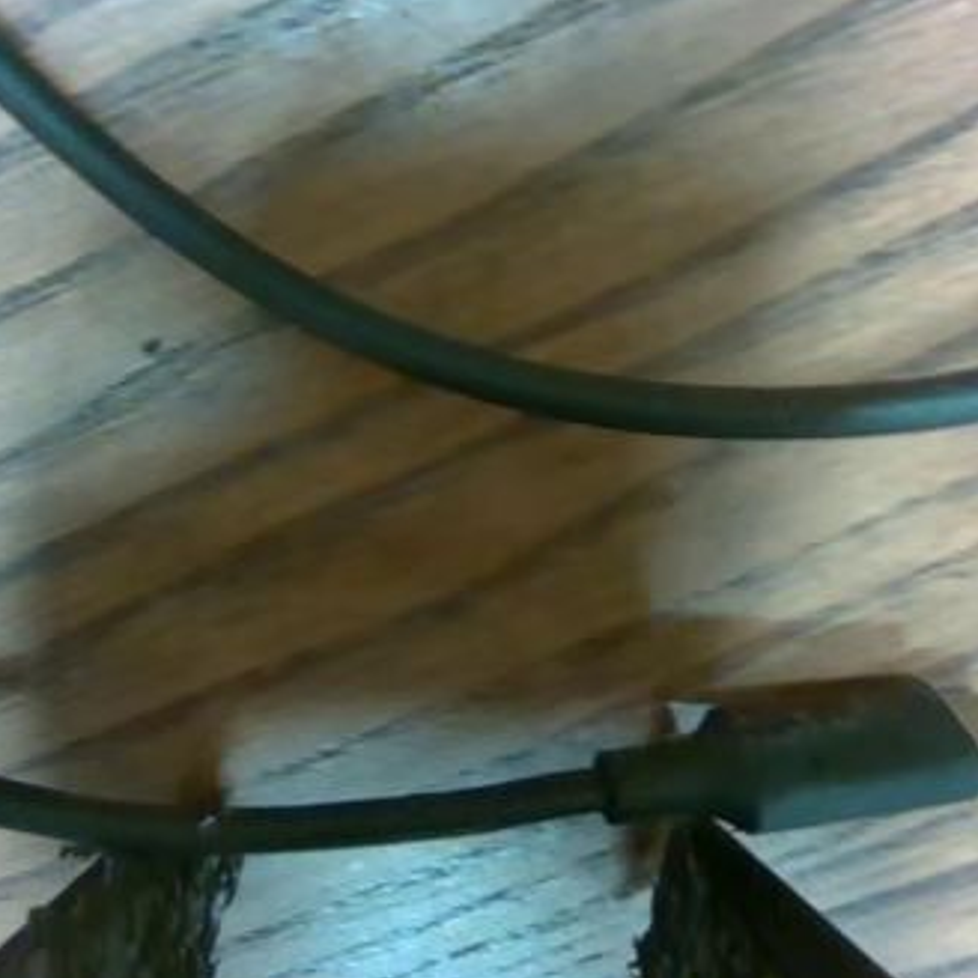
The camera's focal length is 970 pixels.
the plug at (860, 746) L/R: right
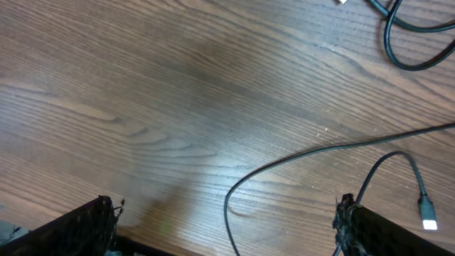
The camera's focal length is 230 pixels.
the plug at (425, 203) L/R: right
